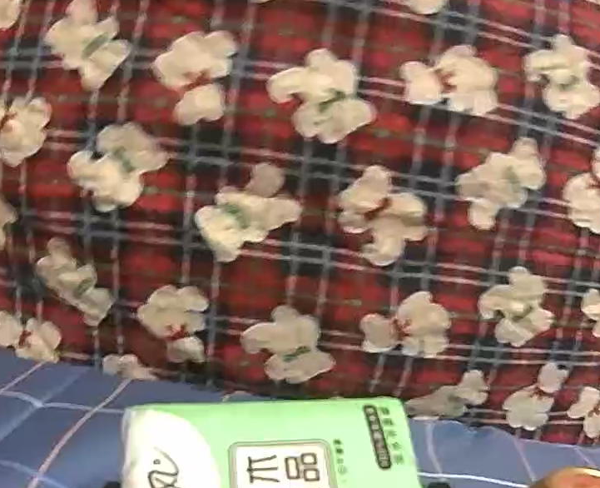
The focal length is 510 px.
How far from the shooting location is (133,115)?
376mm

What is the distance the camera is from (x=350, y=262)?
403mm

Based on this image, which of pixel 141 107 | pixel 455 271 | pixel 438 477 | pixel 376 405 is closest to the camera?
pixel 376 405

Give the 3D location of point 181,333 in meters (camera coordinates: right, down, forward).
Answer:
(-0.099, 0.074, 0.415)

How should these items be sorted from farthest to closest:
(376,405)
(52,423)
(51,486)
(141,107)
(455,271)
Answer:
(455,271), (141,107), (52,423), (51,486), (376,405)

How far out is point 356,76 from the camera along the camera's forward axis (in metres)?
0.38

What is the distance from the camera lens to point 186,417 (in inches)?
4.23

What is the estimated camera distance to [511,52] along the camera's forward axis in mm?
378

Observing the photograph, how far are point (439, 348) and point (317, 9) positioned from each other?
29.7cm

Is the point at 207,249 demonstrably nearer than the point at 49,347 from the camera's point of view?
Yes

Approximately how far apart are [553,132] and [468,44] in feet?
0.33

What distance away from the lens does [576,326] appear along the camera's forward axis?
42.7 centimetres

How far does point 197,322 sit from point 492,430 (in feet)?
0.95

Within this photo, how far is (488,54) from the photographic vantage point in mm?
378

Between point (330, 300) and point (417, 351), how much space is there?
3.55 inches

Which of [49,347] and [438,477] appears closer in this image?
[438,477]

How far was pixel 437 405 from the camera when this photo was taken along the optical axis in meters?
0.44

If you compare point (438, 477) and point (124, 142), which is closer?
point (438, 477)

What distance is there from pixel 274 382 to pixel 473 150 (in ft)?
0.84

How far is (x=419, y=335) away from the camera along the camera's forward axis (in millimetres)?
418

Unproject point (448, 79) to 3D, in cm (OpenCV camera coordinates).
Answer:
(11.6, -13.5, 38.0)

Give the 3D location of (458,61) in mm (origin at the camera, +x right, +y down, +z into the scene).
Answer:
(125, -151, 379)

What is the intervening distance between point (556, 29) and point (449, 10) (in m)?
0.10
